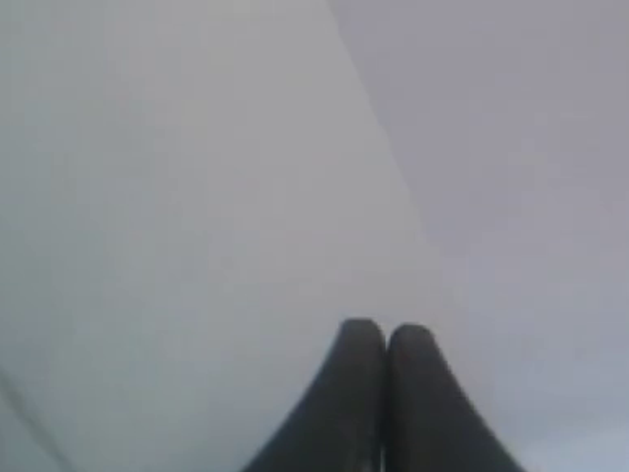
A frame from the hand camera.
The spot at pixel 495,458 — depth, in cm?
8.2
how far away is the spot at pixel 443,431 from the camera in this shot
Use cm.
8.6
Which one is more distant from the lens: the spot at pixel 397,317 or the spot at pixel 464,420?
spot at pixel 397,317
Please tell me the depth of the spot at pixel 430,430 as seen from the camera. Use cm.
8.7
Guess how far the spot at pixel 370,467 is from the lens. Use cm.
8.2
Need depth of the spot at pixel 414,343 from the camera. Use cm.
11.0
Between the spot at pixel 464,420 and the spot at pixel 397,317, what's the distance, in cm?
32.1
